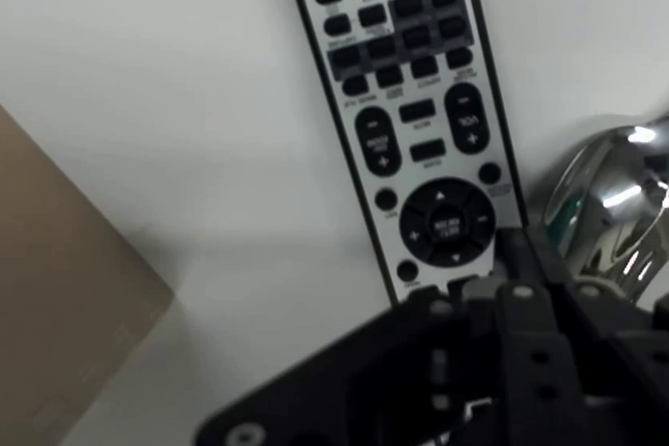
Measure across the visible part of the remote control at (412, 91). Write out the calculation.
True span ≈ 5.0 cm
Edge pixels: (331, 110), (495, 73)
Apparent span = √((495 - 331)² + (110 - 73)²) = 168 px
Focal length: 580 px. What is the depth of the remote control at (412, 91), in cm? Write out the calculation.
Distance = focal length × true span / apparent span = 580 × 5.0 / 168 = 17.3 cm
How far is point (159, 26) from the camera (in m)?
0.186
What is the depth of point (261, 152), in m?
0.199
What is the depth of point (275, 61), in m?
0.190
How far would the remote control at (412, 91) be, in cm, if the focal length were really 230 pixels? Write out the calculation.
Distance = focal length × true span / apparent span = 230 × 5.0 / 168 = 6.8 cm
